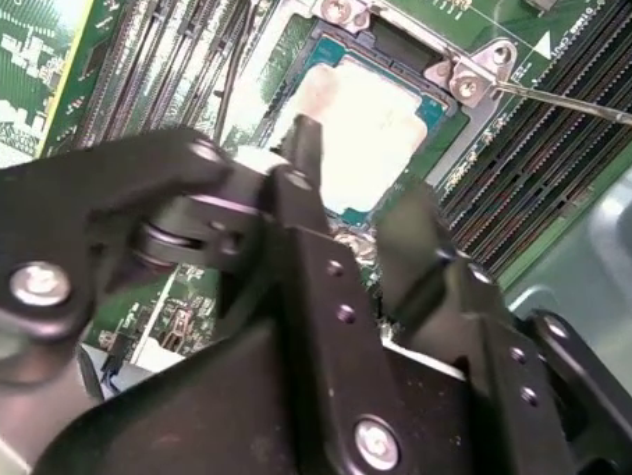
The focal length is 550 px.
(1) Give the depth of the spot at <7, 163> relative to the camera.
Solution: Roughly 7.6 inches.
(2) What's the depth to the spot at <499, 243>?
Solution: 8.0 inches.
(3) How much extra depth does the spot at <171, 316> have over the spot at <277, 375>?
Solution: That's about 6.2 inches.
(4) depth of the spot at <368, 355>
Solution: Maybe 3.0 inches.
(5) How much further from the camera does the spot at <135, 14> appear to be than the spot at <597, 435>?
Solution: The spot at <135, 14> is farther by 2.2 inches.
